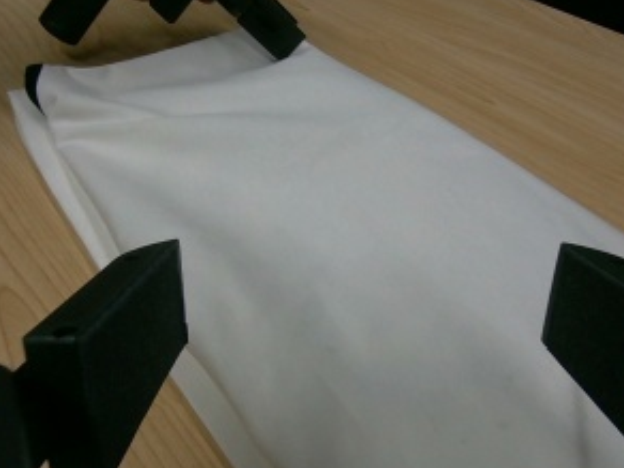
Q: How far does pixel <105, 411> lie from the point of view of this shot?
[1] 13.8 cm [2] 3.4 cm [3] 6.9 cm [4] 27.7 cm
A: [3]
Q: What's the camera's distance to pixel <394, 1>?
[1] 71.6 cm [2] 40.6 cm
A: [2]
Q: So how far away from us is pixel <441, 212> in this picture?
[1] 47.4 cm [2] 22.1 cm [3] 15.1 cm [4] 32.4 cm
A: [2]
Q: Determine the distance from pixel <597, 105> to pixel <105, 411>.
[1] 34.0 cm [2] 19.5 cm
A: [1]
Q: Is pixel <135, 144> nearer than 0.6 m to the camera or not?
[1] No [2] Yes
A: [2]
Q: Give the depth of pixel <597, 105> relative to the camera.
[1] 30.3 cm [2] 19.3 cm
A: [1]
